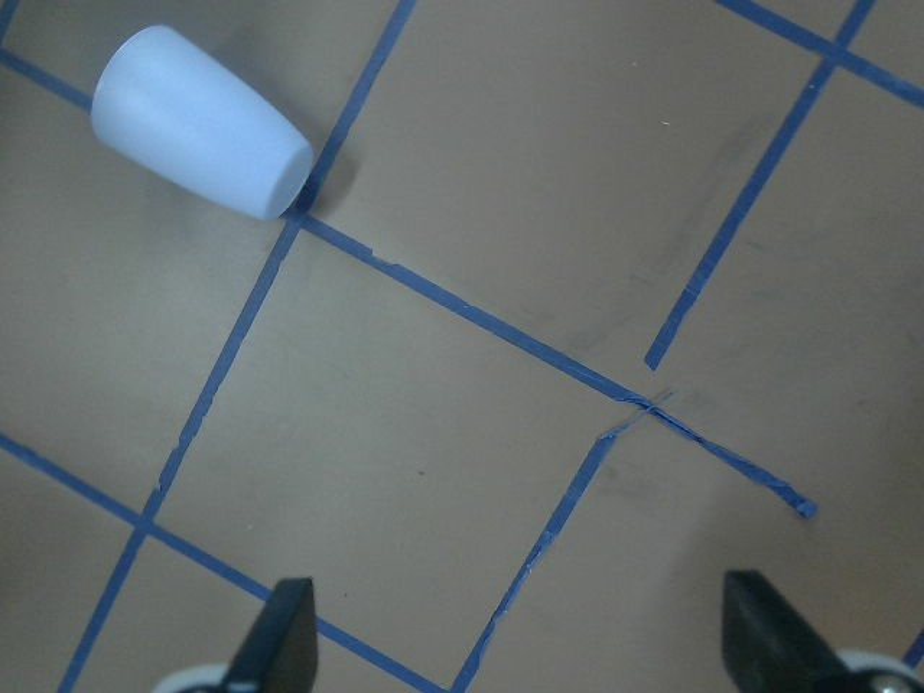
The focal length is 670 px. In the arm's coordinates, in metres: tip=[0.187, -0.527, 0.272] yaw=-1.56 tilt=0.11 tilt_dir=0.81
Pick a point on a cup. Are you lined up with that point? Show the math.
Cup: at (171, 109)
Going straight down, the gripper lands at: (521, 426)
Gap right in the image ≈ -0.185 m
Gap up in the image ≈ 0.186 m
Image right, in the arm's axes = (cos(yaw), sin(yaw)) = (cos(-1.56), sin(-1.56)) = (0.011, -1.000)
Image up, in the arm's axes = (-sin(yaw), cos(yaw)) = (1.000, 0.011)
Move = gap right · image right + gap up · image up = -0.185 · (0.011, -1.000) + 0.186 · (1.000, 0.011) = (0.184, 0.187) m
Goal = tip + move = (0.187, -0.527) + (0.184, 0.187) = (0.371, -0.340) m
Length of the move = √(0.184² + 0.187²) = 0.262 m
Lined up (within 0.02 m)? 0.262 ≥ 0.02, so no
